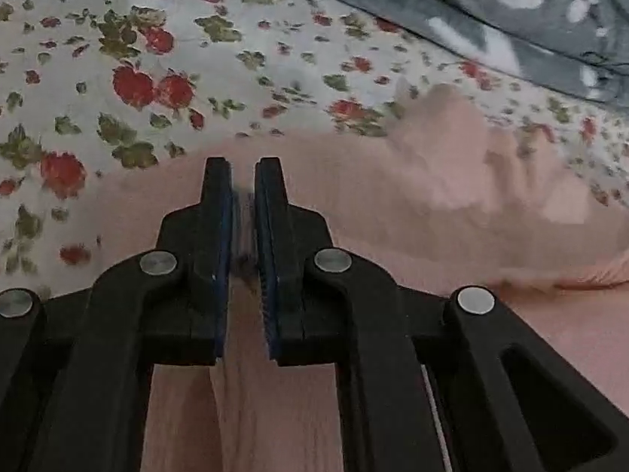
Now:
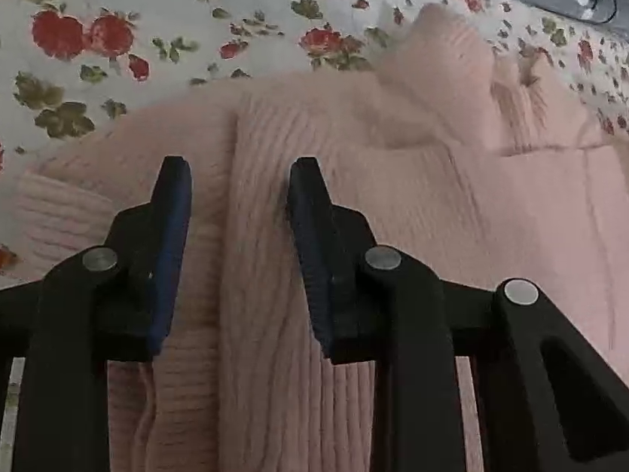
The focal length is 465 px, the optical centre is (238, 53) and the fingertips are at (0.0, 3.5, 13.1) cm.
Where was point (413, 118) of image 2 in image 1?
[416, 179]
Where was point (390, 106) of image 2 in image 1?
[397, 168]
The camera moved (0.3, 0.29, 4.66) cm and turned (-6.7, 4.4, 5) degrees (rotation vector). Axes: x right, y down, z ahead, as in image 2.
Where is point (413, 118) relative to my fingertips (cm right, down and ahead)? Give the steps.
In image 1: (416, 179)
Lens distortion: too large to triangulate
Depth ≈ 18.5 cm
Right of the camera ≈ 7.4 cm
Down from the camera ≈ 2.7 cm
Offset = (right, down, depth) - fingertips = (7.4, 2.7, 18.5) - (0.0, 3.5, 13.1) = (7.4, -0.8, 5.4) cm
Between the fingers? no
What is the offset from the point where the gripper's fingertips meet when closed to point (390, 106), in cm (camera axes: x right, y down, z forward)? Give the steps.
In image 1: (397, 168)
Lens distortion: too large to triangulate
Depth ≈ 18.8 cm
Right of the camera ≈ 6.4 cm
Down from the camera ≈ 2.2 cm
Offset = (right, down, depth) - fingertips = (6.4, 2.2, 18.8) - (0.0, 3.5, 13.1) = (6.4, -1.3, 5.7) cm
Between the fingers? no
